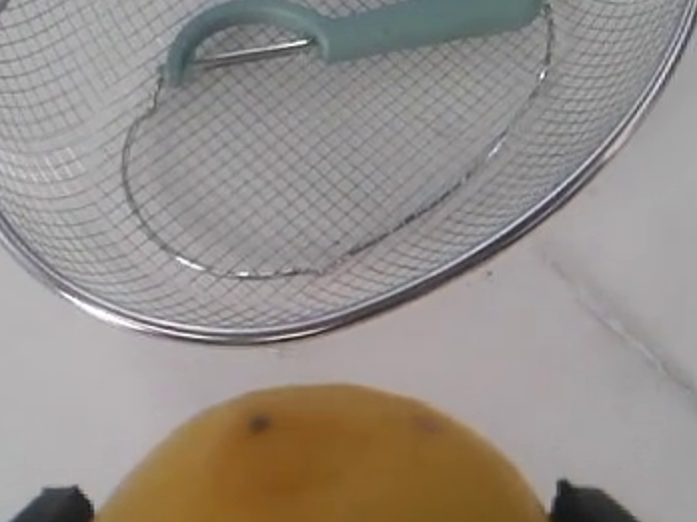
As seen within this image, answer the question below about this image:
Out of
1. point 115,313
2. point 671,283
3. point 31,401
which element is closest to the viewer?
point 115,313

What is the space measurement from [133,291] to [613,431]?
18.9 cm

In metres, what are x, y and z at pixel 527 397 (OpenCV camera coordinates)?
(0.067, 0.051, 0.373)

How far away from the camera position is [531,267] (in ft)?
1.31

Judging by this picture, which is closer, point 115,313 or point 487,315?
point 115,313

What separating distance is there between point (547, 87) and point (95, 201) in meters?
0.20

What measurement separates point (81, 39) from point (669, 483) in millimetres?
281

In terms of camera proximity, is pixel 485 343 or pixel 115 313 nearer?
pixel 115 313

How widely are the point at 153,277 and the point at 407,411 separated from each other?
0.938 ft

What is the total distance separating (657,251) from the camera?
405 mm

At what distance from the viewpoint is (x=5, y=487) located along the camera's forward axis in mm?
346

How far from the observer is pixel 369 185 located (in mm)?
403

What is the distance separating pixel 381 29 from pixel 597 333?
15.2 cm

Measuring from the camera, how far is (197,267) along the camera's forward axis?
383 mm

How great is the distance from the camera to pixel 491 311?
1.276 ft

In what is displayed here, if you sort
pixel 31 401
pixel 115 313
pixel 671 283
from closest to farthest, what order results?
1. pixel 115 313
2. pixel 31 401
3. pixel 671 283

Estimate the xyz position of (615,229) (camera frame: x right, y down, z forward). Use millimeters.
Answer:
(109, -13, 409)

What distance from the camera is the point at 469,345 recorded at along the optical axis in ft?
1.25

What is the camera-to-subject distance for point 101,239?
0.39 m

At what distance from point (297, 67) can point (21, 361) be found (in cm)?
16.7

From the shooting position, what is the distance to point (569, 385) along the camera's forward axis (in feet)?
1.24

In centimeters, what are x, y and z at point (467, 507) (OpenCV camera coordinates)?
(1.2, 2.4, 9.7)

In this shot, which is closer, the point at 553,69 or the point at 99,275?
the point at 99,275
